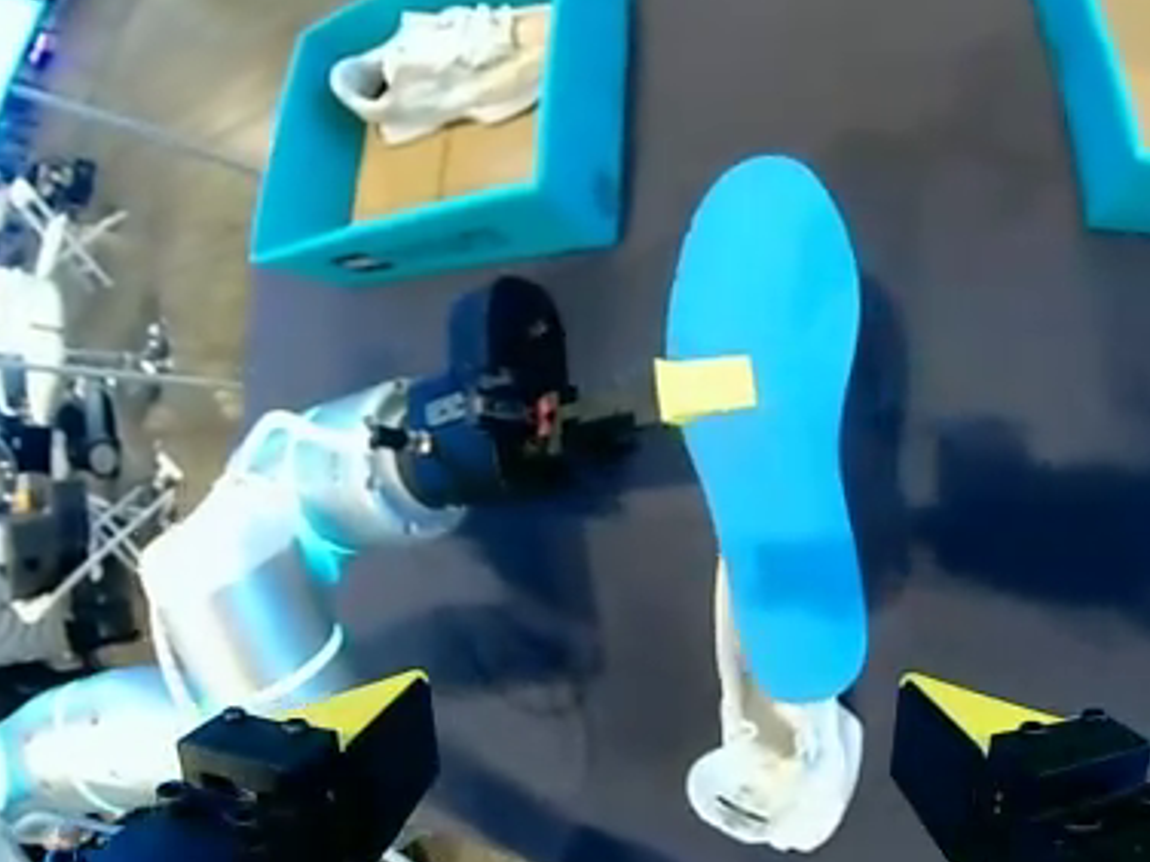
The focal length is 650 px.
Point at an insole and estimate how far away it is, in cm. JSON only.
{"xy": [763, 282], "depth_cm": 27.6}
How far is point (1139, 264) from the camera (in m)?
0.40
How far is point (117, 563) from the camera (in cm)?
219.1
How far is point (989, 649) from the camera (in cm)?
44.9
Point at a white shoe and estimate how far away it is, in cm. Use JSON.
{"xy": [457, 65], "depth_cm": 52.0}
